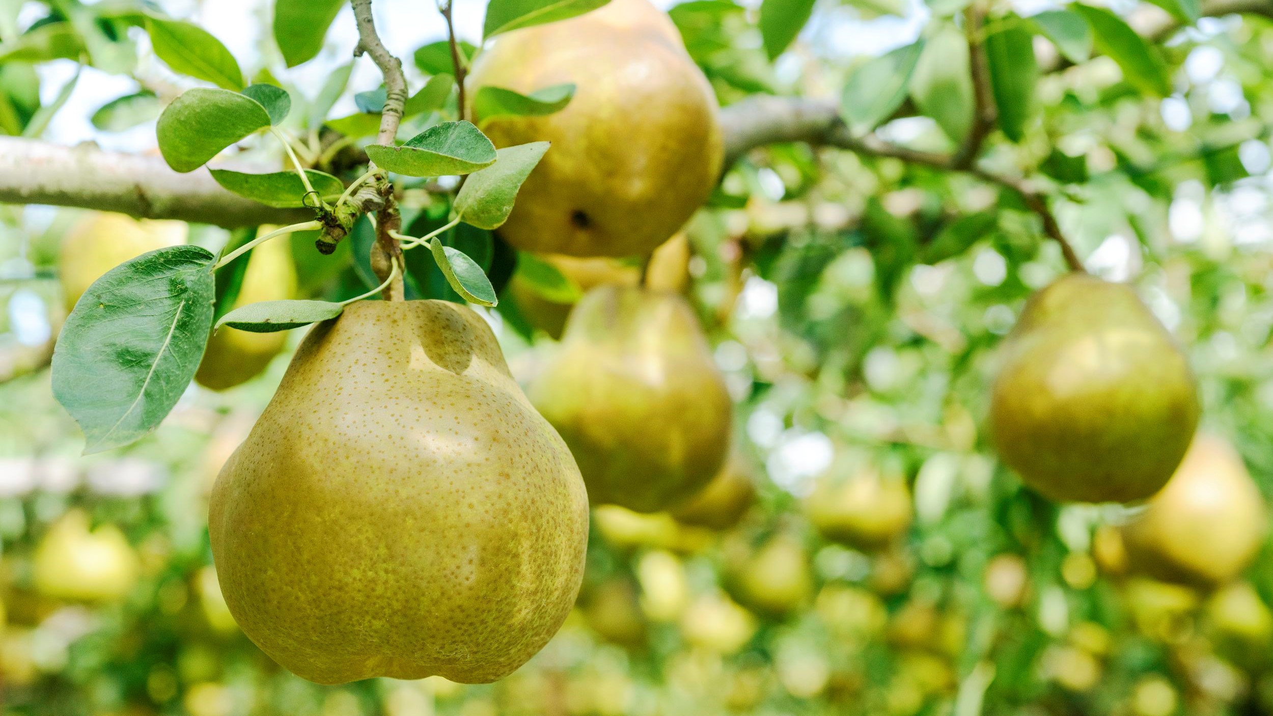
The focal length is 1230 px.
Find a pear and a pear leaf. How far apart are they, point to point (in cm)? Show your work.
Pear: pixel (400, 507), depth ~ 29.9 cm
Pear leaf: pixel (134, 343), depth ~ 30.4 cm
Difference across the image ~ 7.8 cm
Depth difference = 30.4 - 29.9 = 0.5 cm
Distance = sqrt(difference across the image**2 + depth difference**2) = sqrt(7.8**2 + 0.5**2) = 7.8 cm
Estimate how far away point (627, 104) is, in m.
0.44
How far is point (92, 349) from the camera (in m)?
0.30
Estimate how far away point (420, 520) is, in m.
0.30
